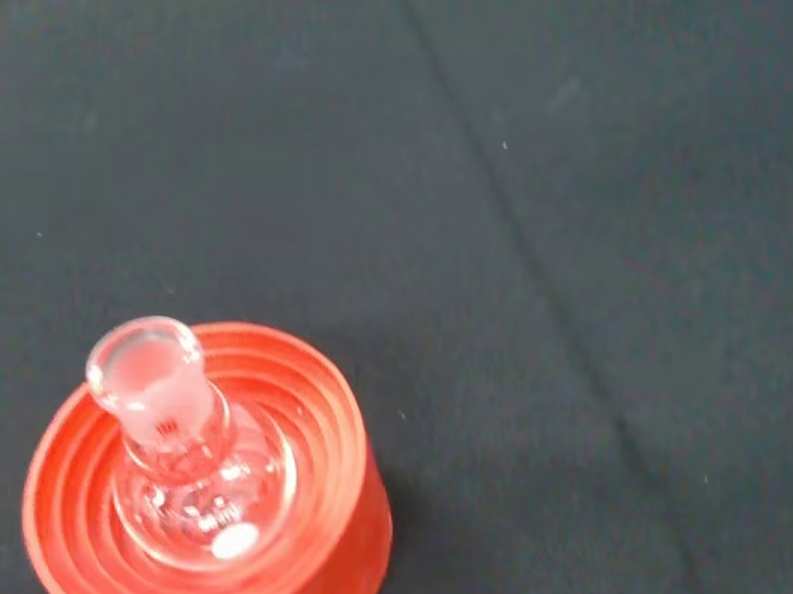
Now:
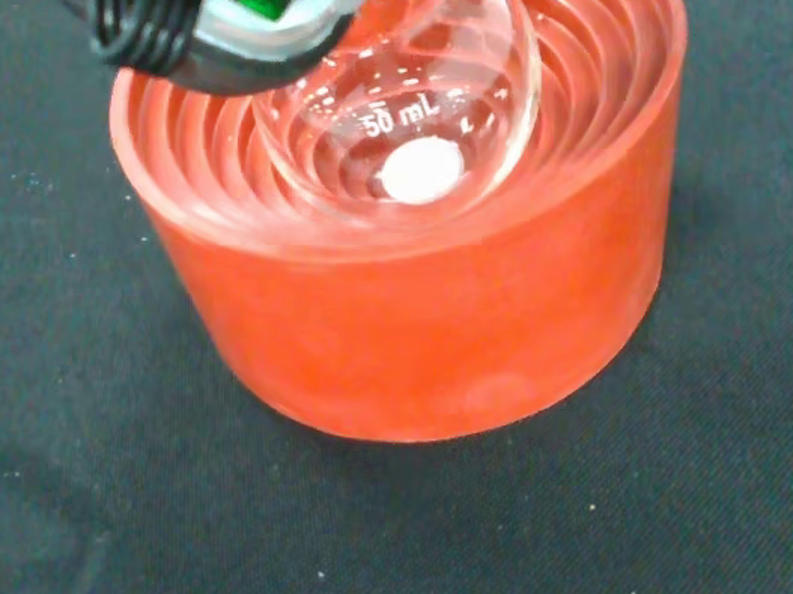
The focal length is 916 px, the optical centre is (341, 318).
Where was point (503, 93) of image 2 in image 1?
[265, 493]
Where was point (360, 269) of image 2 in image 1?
out of view
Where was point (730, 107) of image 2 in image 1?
[440, 424]
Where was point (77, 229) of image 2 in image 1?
[5, 525]
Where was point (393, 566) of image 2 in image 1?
out of view
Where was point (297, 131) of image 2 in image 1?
[143, 514]
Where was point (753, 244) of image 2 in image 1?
[444, 536]
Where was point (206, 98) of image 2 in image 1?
[86, 483]
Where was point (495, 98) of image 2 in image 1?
[261, 496]
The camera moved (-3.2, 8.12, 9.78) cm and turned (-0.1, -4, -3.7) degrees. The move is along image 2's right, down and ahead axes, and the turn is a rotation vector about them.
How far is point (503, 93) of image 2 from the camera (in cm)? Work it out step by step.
Same point in image 1: (265, 493)
Lens distortion: small
Corrected for the turn = (265, 493) rotated by (0.1, 4, 3.7) degrees = (318, 488)
Shift in y = 488 - 93 = 395 px
Pixels from centre = 488 - 318 = 170 px
Depth = (focal length * move down - pixels from centre * move ahead) / shift = (916 * 8.12 - 170 * 9.78) / 395 = (7437.92 - 1662.6) / 395 = 5775.32 / 395 = 14.6 cm
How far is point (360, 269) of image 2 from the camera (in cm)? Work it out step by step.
Same point in image 1: out of view, so can't triangulate
Estimated depth ~ 12.5 cm
